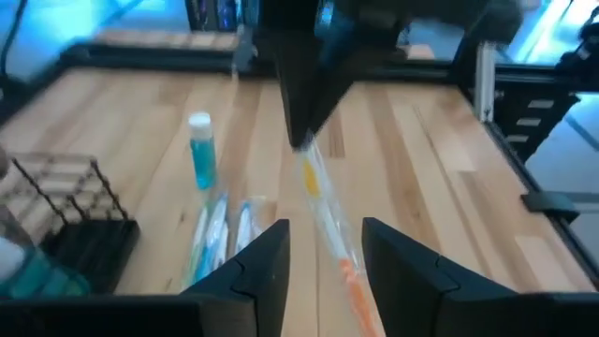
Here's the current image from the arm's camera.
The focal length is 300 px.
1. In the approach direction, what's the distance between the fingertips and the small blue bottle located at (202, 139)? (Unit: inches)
Approximately 8.3 inches.
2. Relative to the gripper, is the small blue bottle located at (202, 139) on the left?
Yes.
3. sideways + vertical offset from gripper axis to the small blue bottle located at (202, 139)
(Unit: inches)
4.5 inches left, 0.8 inches down.
